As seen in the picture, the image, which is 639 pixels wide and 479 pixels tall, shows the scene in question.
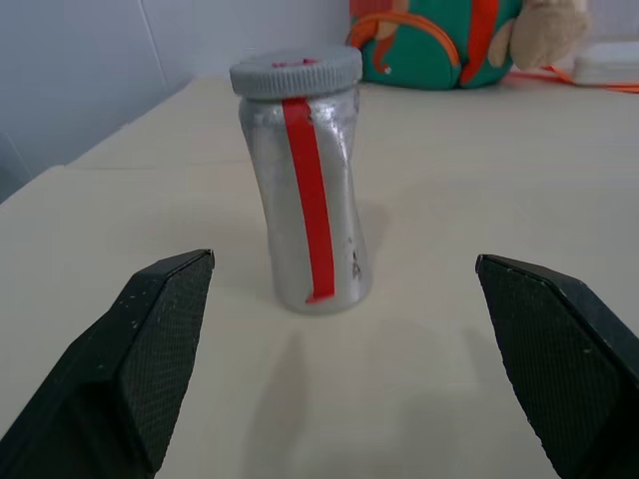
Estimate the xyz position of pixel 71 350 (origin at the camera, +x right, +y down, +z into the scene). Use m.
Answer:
(-0.039, 0.017, 0.062)

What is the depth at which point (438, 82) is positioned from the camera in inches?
19.36

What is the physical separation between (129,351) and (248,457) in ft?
0.28

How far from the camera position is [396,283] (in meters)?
0.20

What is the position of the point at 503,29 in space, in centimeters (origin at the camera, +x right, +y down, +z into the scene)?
(19.8, -22.8, 41.9)

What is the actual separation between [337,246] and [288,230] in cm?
2.3

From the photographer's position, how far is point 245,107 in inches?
5.93

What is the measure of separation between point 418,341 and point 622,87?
471 mm

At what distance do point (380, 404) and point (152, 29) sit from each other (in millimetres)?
839

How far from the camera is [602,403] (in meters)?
0.06

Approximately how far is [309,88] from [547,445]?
120mm

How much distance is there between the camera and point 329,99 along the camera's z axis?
14.1 centimetres

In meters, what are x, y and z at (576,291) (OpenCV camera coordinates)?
(0.047, 0.009, 0.071)

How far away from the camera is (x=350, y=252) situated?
0.18 meters

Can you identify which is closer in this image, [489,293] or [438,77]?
[489,293]

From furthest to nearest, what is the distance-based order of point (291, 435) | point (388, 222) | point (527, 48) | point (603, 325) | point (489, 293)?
point (527, 48) > point (388, 222) > point (291, 435) > point (489, 293) > point (603, 325)

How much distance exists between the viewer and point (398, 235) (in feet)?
0.78

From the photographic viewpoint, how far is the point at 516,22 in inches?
16.32

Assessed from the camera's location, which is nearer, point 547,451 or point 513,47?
point 547,451

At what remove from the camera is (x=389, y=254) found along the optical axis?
220 mm

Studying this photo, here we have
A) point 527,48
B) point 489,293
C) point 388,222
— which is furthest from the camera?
point 527,48

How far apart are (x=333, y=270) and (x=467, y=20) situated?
385mm

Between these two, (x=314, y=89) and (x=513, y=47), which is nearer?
(x=314, y=89)
